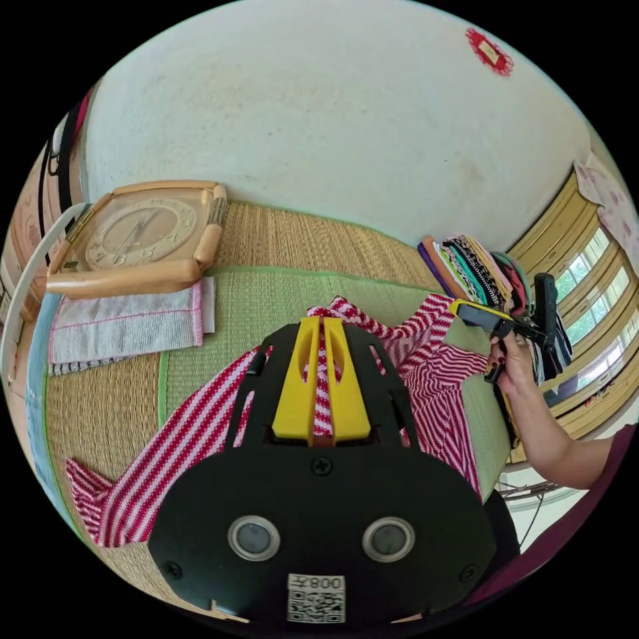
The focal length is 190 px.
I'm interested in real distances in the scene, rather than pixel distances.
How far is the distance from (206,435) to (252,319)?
0.26 m

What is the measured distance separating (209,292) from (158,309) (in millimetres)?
125

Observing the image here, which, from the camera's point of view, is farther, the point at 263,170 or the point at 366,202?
the point at 366,202

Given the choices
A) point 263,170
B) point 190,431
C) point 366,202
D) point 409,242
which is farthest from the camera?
point 409,242

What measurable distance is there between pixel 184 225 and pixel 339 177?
2.033 feet

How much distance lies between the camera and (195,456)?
0.727 ft

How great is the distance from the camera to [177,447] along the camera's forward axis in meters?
0.22

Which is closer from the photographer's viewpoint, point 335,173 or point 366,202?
point 335,173

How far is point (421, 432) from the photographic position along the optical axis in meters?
0.43

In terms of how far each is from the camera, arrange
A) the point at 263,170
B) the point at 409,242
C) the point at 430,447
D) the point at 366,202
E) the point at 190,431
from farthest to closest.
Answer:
1. the point at 409,242
2. the point at 366,202
3. the point at 263,170
4. the point at 430,447
5. the point at 190,431

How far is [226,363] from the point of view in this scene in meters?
0.34

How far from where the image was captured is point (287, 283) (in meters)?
0.51

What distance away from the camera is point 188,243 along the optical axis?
0.38 meters

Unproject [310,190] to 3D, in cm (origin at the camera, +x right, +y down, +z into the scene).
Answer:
(-4.6, -56.1, 66.2)

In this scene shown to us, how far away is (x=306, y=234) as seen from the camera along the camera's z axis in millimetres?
661

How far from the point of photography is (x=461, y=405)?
53.2 centimetres

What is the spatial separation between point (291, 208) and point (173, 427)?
0.84 m

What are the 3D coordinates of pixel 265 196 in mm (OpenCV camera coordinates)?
(-226, -516, 628)

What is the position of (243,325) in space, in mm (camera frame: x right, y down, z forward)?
(-174, 0, 395)

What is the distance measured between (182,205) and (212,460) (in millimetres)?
709

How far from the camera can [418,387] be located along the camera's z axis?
1.652 feet

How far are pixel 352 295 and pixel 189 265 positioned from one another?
18.05 inches

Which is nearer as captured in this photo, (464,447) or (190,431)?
(190,431)
